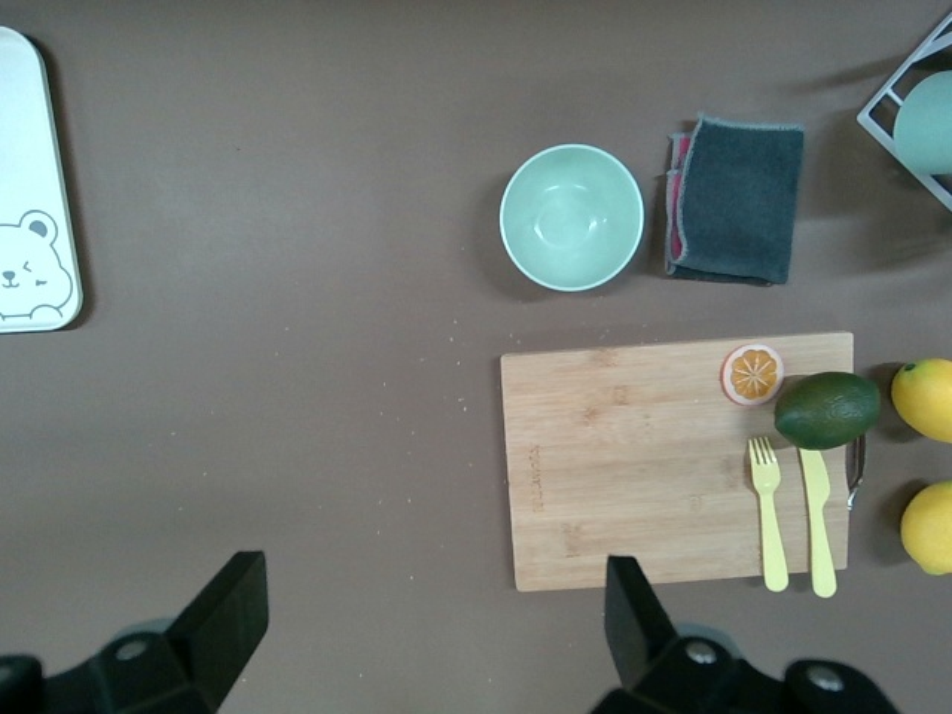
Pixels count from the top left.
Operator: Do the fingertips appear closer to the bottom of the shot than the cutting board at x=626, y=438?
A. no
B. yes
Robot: B. yes
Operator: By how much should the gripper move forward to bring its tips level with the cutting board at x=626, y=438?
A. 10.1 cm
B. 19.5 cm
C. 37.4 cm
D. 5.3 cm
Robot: C. 37.4 cm
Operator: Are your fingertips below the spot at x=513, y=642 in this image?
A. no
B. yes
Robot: A. no
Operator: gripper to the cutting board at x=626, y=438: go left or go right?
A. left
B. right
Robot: B. right
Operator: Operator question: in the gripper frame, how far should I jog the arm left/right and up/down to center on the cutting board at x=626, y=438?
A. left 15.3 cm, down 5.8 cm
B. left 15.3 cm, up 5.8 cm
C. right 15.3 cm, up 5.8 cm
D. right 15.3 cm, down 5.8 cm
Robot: D. right 15.3 cm, down 5.8 cm
